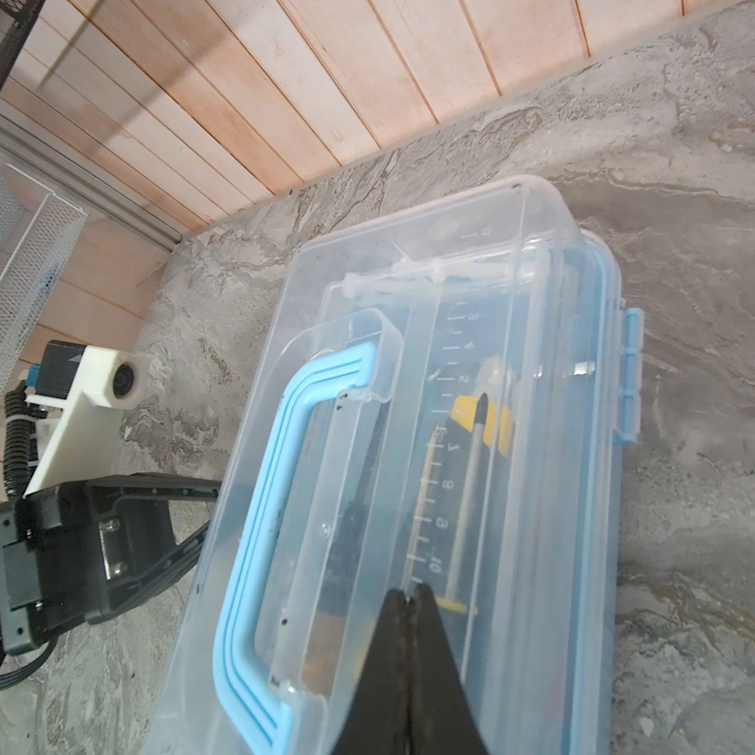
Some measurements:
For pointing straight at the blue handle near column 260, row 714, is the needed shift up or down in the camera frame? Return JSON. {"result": "down"}
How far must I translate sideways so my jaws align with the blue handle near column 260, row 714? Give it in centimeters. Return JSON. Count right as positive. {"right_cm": -4.2}
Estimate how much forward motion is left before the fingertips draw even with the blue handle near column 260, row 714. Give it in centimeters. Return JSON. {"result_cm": 1.1}
